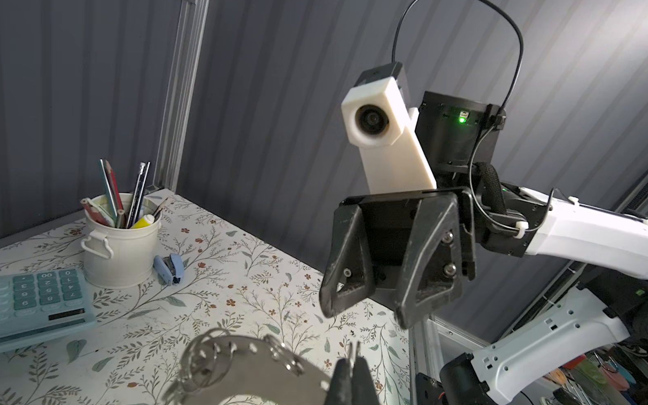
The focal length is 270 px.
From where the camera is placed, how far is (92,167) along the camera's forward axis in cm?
59.1

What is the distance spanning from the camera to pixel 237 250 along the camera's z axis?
2.153 ft

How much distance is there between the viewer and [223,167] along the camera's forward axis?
746mm

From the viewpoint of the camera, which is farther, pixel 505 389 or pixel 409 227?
pixel 505 389

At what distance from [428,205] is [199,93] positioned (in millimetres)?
684

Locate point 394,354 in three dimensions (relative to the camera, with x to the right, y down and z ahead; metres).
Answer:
(0.155, 0.308, 0.568)

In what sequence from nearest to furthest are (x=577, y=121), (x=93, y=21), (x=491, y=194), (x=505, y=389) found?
1. (x=491, y=194)
2. (x=505, y=389)
3. (x=93, y=21)
4. (x=577, y=121)

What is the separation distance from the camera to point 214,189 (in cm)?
77.4

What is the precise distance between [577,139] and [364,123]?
61.9cm

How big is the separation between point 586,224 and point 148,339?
58.1 cm

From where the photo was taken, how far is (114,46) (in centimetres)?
53.2

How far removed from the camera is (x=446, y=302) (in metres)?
0.166

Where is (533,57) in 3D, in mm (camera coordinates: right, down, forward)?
(409, -262, 509)

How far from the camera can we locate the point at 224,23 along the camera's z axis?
63.7cm

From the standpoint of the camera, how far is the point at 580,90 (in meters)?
0.504

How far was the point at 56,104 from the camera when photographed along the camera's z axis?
1.599 feet

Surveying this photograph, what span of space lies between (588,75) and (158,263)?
871 mm

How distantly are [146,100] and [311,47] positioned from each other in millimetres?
371

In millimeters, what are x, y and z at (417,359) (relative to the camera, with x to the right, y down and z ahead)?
(211, 328, 580)

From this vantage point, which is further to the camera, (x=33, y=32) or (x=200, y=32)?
(x=200, y=32)

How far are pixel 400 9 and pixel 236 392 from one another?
0.633m

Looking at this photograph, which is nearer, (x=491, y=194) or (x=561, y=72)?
(x=491, y=194)

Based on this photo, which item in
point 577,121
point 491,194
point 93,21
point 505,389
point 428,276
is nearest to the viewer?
point 428,276
